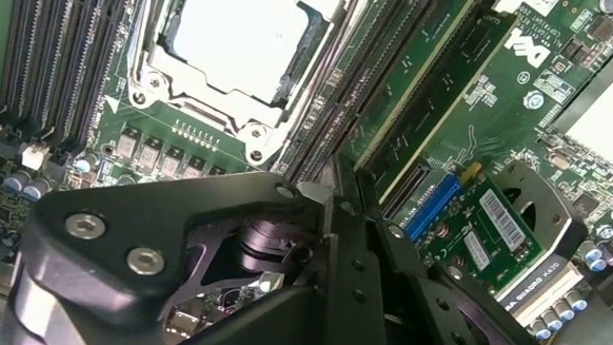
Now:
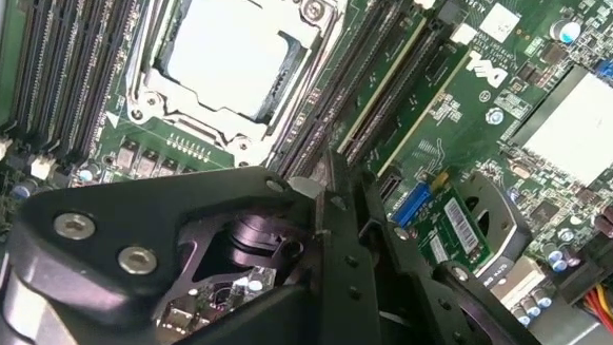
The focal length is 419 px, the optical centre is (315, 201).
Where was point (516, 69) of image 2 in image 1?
[560, 46]
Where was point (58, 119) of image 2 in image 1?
[52, 104]
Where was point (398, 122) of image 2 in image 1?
[430, 105]
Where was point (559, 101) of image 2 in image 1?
[609, 83]
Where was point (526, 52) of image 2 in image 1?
[571, 27]
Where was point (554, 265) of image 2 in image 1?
[592, 264]
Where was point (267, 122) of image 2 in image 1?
[282, 107]
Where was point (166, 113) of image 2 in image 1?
[172, 96]
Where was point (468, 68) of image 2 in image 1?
[506, 45]
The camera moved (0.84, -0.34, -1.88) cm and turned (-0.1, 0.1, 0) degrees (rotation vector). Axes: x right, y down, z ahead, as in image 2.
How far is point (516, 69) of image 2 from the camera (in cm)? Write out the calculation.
Match in image 1: (560, 46)
Lens distortion: small
Without the rotation = (560, 46) rotated by (0.1, -0.1, 0) degrees = (559, 45)
Parallax in x = 559 - 516 = 43 px
Pixels from centre = 559 - 315 = 244 px
Depth = (focal length * move right - pixels from centre * move ahead) / parallax = (419 * 0.84 - 244 * (-1.88)) / 43 = (351.96 - (-458.72)) / 43 = 810.68 / 43 = 18.9 cm
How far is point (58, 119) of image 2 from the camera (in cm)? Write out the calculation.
Match in image 1: (52, 104)
Lens distortion: small
Without the rotation = (52, 104) rotated by (0.1, -0.1, 0) degrees = (51, 103)
Parallax in y = 103 - 119 = -16 px
Pixels from centre = 103 - 201 = -98 px
Depth = (focal length * move down - pixels from centre * move ahead) / parallax = (419 * (-0.34) - (-98) * (-1.88)) / (-16) = (-142.46 - 184.24) / (-16) = -326.7 / (-16) = 20.4 cm
